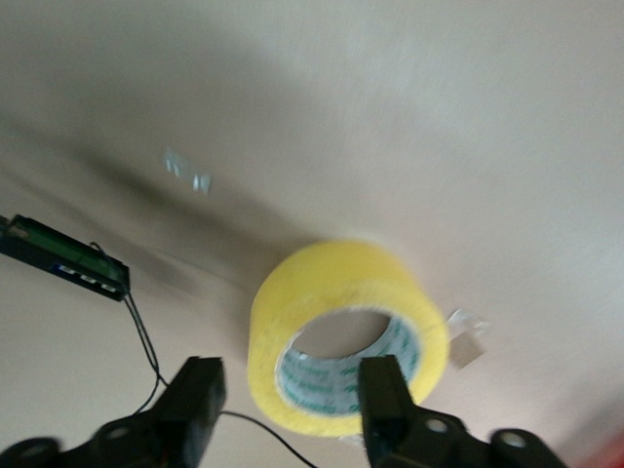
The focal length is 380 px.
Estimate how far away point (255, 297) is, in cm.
22.6
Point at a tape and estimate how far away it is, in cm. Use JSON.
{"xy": [306, 392], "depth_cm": 22.5}
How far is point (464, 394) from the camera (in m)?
0.284
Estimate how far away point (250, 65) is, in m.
0.175
